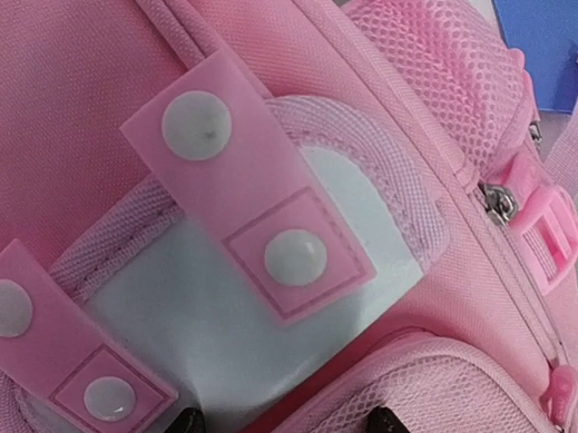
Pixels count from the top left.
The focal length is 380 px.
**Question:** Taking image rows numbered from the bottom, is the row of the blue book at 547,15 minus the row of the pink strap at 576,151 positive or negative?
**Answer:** positive

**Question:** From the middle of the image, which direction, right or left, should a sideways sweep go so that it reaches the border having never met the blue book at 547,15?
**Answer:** left

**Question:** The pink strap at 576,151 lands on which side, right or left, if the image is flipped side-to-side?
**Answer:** left

